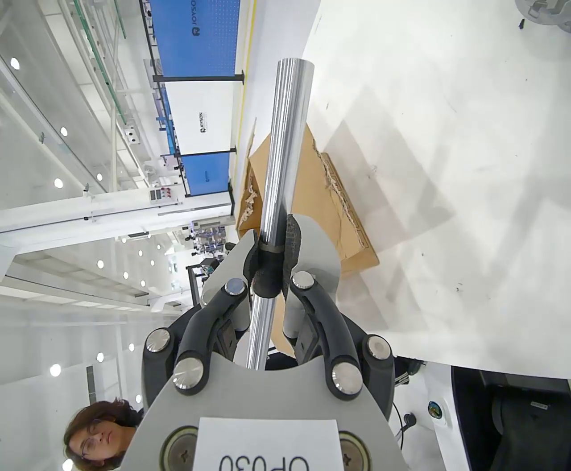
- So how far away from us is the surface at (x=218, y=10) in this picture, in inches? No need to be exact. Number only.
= 85
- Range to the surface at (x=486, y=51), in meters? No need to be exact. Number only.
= 0.16
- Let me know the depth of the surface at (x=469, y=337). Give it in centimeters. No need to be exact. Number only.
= 22
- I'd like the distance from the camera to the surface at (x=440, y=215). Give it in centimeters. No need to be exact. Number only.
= 24
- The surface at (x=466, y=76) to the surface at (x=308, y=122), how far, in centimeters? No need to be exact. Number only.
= 32
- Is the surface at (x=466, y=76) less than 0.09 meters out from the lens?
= no
